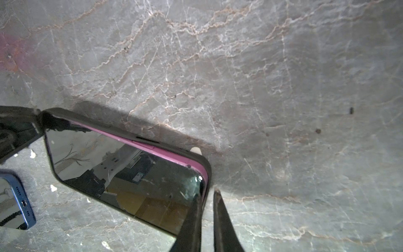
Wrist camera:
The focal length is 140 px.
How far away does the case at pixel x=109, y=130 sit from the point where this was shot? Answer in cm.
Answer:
roughly 11.0 cm
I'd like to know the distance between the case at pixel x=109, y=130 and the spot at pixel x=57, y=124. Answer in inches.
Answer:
roughly 1.9 in
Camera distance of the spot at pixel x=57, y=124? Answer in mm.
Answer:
roughly 117 mm
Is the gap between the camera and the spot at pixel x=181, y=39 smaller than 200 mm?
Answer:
yes
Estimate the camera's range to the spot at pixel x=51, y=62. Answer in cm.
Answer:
roughly 12.5 cm
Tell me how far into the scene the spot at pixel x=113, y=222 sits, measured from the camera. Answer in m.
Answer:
roughly 0.148 m
